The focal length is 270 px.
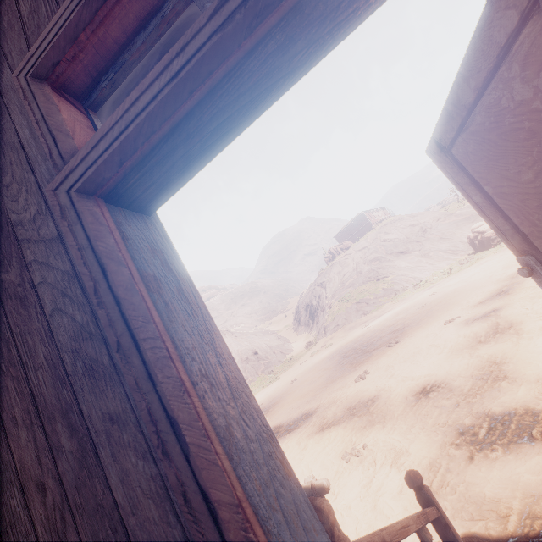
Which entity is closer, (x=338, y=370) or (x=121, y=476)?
(x=121, y=476)

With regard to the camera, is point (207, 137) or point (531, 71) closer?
point (207, 137)

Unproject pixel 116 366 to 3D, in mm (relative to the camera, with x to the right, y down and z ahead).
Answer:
(-462, 285, 811)

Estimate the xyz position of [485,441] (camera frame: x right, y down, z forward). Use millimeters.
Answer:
(2839, 2257, 3584)

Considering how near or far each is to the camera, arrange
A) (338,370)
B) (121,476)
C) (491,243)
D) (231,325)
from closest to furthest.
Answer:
(121,476) → (338,370) → (491,243) → (231,325)

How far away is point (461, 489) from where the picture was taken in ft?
10.2

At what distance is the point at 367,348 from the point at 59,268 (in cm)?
1378

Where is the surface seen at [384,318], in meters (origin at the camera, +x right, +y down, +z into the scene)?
(7.82, 3.31, 18.73)

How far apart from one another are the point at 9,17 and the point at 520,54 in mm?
1973

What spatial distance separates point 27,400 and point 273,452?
0.87 m

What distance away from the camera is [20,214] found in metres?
1.00

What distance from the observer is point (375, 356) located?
10.7m

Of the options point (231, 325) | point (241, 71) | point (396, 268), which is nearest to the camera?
point (241, 71)

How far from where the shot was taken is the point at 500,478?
298 cm

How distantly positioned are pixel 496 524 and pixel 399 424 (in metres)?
2.64

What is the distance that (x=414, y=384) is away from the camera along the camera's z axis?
6375mm

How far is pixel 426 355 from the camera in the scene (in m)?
7.68

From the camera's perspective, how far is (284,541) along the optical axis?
25.5 inches

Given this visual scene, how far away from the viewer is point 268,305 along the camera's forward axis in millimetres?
64062

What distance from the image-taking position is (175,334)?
75 centimetres

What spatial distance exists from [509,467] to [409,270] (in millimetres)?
26797

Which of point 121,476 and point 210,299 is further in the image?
point 210,299

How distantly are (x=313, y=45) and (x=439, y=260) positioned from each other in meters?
31.1
